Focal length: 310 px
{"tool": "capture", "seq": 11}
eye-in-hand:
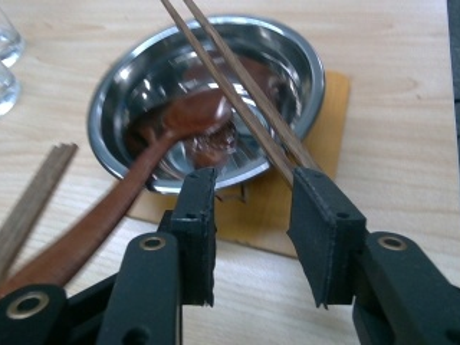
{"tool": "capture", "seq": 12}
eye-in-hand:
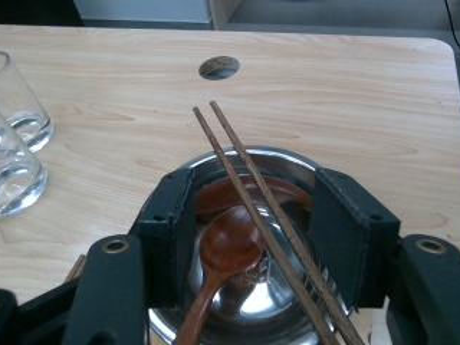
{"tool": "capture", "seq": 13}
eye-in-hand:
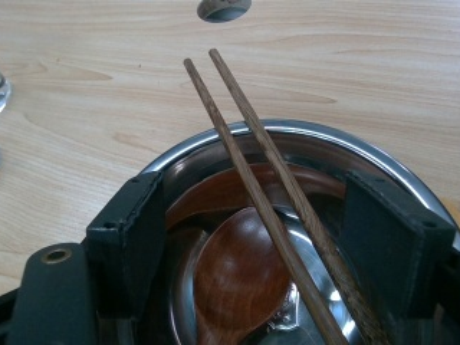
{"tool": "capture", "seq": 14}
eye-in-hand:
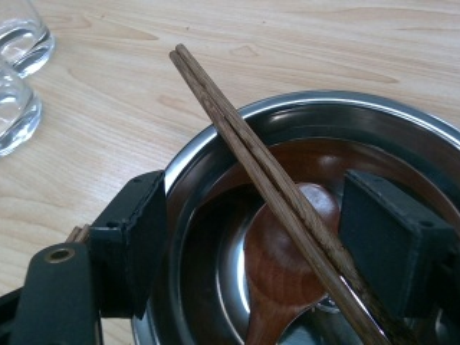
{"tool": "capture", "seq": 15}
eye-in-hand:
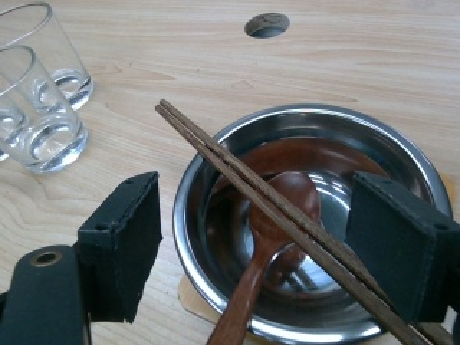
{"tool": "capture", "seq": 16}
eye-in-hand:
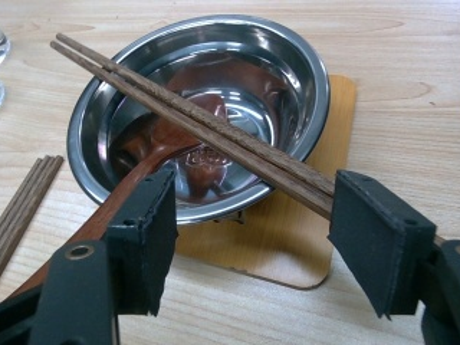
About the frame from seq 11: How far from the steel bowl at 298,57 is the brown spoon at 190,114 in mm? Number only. 75
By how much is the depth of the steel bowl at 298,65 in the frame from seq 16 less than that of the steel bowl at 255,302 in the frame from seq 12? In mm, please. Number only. 37
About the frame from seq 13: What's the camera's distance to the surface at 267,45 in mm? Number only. 244
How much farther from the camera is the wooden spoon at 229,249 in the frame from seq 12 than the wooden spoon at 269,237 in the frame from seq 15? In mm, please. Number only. 36
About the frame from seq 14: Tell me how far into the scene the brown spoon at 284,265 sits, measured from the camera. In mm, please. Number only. 124
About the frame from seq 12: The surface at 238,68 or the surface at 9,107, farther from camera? surface at 238,68
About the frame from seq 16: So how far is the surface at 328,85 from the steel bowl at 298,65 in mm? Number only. 27
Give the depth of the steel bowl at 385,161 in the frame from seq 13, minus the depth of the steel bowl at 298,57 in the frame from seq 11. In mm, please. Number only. -60
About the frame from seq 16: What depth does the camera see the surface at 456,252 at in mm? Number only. 66
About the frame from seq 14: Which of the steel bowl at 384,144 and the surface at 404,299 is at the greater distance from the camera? steel bowl at 384,144
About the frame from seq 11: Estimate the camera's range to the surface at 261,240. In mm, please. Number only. 173
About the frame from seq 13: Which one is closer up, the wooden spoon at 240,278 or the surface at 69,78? wooden spoon at 240,278
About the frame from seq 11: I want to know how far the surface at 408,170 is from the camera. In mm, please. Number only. 182
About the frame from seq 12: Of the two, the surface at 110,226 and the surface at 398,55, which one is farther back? surface at 398,55
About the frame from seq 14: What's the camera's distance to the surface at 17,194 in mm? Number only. 195
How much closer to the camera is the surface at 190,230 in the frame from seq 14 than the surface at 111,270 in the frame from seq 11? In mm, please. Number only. 51
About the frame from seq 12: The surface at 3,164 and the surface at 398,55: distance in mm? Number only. 398
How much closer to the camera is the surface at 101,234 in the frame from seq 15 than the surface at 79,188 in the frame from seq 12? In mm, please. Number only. 220
